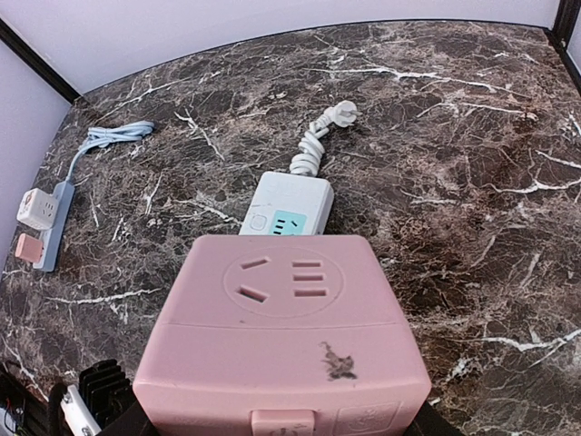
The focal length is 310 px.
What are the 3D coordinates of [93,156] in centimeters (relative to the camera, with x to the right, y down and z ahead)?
(-37.3, -12.3, 53.2)

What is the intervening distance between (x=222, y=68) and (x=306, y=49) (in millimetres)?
152

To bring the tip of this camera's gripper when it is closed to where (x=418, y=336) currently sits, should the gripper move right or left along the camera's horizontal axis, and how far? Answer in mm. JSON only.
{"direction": "right", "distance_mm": 123}

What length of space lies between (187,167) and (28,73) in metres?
0.67

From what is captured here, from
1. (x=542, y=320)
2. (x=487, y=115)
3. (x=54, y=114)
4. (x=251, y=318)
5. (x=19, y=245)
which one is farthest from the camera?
(x=54, y=114)

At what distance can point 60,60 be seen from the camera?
2.014 ft

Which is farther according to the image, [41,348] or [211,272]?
[41,348]

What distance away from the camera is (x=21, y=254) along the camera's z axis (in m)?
0.40

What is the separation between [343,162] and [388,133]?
0.07 meters

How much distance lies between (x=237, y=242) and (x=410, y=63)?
414 millimetres

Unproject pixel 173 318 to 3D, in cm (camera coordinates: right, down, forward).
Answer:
(-2.4, 2.2, 6.5)

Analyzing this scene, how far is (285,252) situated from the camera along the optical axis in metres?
0.09

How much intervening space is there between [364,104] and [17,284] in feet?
2.38

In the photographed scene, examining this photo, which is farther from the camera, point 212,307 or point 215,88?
point 215,88

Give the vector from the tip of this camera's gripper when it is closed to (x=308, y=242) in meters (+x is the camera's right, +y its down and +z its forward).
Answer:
(0.008, -0.045, 0.001)

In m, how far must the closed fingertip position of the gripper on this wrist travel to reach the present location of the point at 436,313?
0.22

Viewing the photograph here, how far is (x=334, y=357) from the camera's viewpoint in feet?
0.19

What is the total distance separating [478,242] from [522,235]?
0.05m

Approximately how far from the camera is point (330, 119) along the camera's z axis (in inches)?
14.04

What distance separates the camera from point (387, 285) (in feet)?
0.26

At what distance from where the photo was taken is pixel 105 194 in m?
0.47

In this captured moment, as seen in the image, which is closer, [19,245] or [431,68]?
[431,68]

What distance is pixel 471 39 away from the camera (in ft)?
1.20

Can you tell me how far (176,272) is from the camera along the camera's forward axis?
0.36m

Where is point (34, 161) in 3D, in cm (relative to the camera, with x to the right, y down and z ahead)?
(-66.9, -15.6, 64.9)

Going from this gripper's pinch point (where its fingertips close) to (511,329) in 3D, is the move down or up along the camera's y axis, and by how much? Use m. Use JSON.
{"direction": "down", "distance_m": 0.050}

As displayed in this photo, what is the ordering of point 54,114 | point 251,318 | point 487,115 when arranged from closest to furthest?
point 251,318
point 487,115
point 54,114
